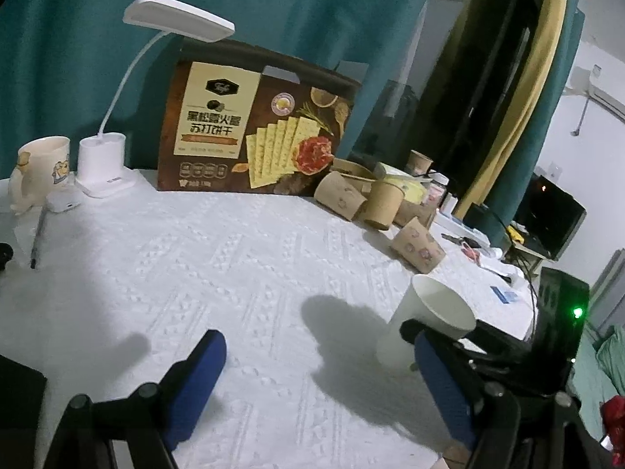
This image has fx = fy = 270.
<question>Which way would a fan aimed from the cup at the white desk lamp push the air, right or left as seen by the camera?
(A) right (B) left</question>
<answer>(B)</answer>
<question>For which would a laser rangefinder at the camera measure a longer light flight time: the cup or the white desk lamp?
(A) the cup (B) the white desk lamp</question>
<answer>(A)</answer>
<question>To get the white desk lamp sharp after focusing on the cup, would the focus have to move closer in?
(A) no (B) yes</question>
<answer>(B)</answer>
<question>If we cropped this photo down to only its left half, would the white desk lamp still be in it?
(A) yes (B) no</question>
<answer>(A)</answer>
